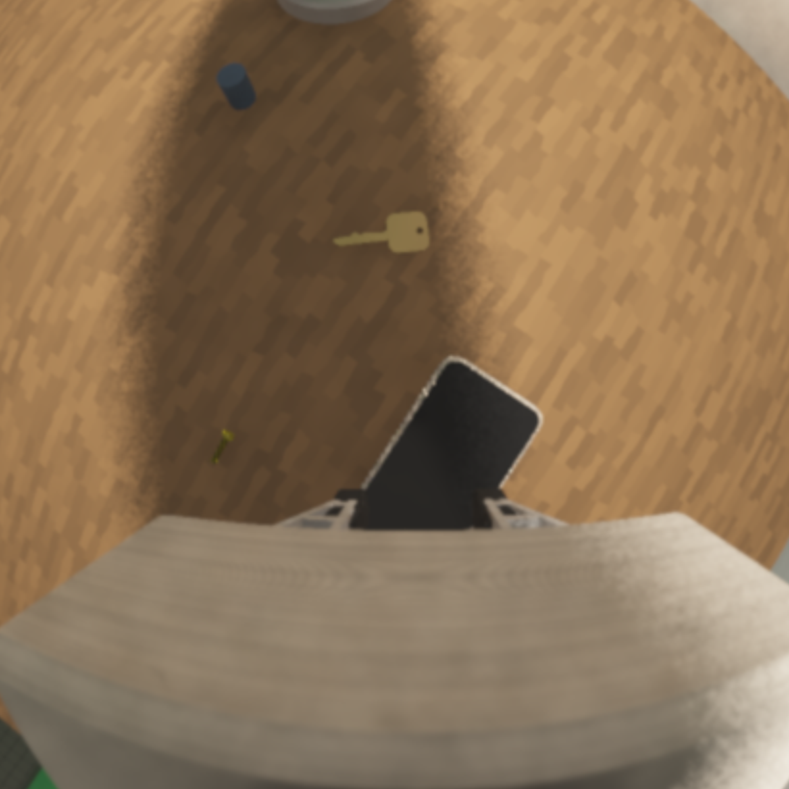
Along the gripper's pointing direction, would the bolt lie beyond a 120 mm advance?
Answer:
No
Ignoring left-right and up-down, how far ahead of the fingers along the approach axis is the cap? In mm, please. Roughly is fine. Leave out the unit.
Answer:
65
How far does the TCP still need to travel forward to reach the level of the phone? In mm, please. Roughly is fine. Leave out the unit.
Answer:
101
Please give the three-axis offset from the jaws to the key. In mm, please. Roughly is fine.
Answer:
14 to the left, then 123 up, then 102 forward
